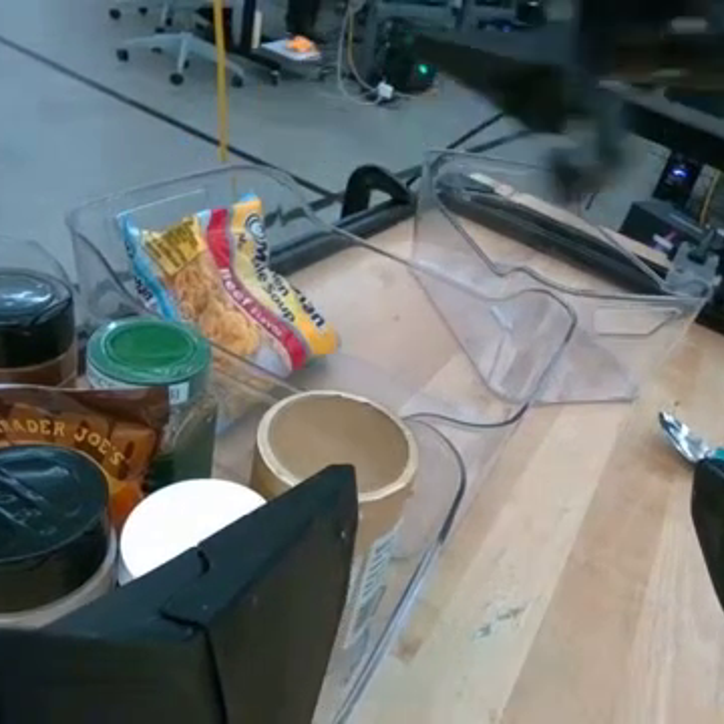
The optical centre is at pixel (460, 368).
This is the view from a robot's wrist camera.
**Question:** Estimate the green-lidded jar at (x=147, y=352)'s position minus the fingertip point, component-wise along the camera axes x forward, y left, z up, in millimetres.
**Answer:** (135, 128, 25)

